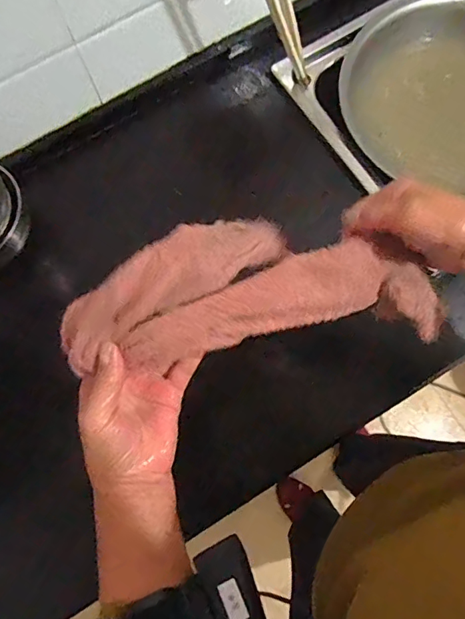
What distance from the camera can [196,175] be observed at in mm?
816

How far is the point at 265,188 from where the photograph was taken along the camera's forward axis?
32.61 inches

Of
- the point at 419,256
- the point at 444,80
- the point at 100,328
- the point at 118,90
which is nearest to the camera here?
the point at 100,328

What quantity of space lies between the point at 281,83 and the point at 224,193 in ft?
0.673

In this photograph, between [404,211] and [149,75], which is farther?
[149,75]

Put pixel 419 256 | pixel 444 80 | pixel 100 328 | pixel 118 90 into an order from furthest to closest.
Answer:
pixel 444 80 → pixel 118 90 → pixel 419 256 → pixel 100 328

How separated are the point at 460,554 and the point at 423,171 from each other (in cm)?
72.3

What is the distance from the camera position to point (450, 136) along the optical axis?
797 mm

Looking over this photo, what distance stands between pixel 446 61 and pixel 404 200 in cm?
54.4

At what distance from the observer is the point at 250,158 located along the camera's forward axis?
80.0cm

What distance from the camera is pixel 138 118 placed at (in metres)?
0.746

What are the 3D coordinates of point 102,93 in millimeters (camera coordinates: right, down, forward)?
(-181, -303, 666)

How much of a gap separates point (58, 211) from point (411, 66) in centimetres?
61.8

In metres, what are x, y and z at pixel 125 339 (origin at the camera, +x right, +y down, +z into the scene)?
(-0.079, 0.022, 0.349)

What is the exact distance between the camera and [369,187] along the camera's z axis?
643 mm

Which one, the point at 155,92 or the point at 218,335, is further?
the point at 155,92

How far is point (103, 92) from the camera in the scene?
66.6cm

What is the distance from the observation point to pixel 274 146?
784 mm

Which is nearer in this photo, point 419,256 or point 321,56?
point 419,256

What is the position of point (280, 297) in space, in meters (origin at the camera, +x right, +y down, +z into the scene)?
(0.037, -0.009, 0.366)

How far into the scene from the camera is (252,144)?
785 millimetres

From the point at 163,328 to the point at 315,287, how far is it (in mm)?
127

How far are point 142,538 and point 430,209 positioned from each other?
313mm
